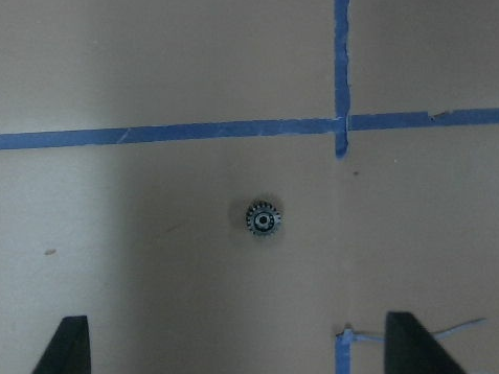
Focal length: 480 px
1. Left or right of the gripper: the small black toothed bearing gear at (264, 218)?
right
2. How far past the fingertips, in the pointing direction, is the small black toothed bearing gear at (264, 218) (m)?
approx. 0.155m
